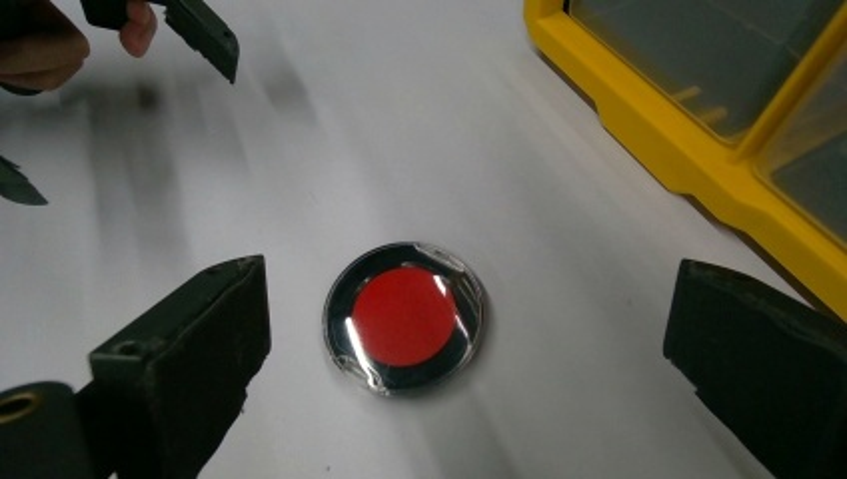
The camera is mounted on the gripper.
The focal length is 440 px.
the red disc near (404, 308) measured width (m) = 0.039
